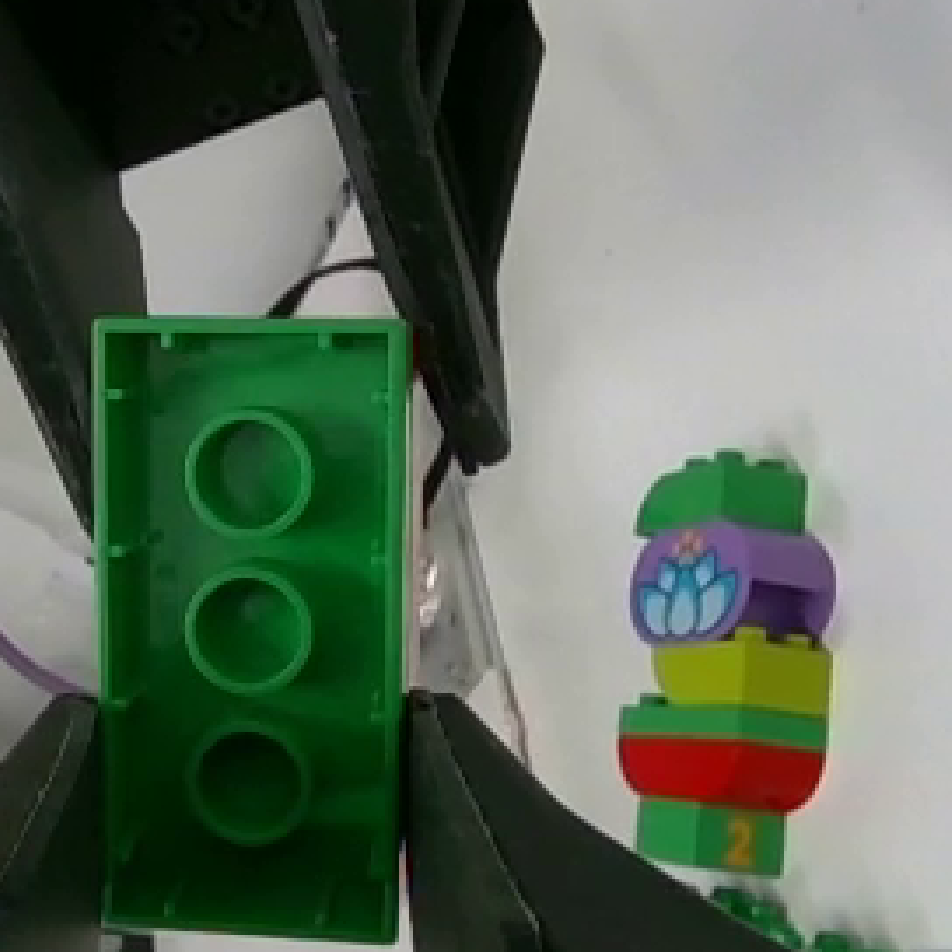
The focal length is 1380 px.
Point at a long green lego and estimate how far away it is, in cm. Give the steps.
Pixel: (253, 502)
Opposite edges: (252, 320), (252, 932)
Apparent span = 932 − 320 = 612 px
Actual span ≈ 6.2 cm
Depth = focal length × actual span ÷ apparent span = 1380 × 6.2 ÷ 612 = 14.0 cm
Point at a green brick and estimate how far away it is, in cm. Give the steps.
Pixel: (698, 834)
Opposite edges: (639, 827), (785, 847)
Apparent span = √((785 − 639)² + (847 − 827)²) = 147 px
Actual span ≈ 4.3 cm
Depth = focal length × actual span ÷ apparent span = 1380 × 4.3 ÷ 147 = 40.4 cm
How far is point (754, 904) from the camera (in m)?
0.408
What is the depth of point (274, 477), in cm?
14.0
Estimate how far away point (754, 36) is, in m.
0.505
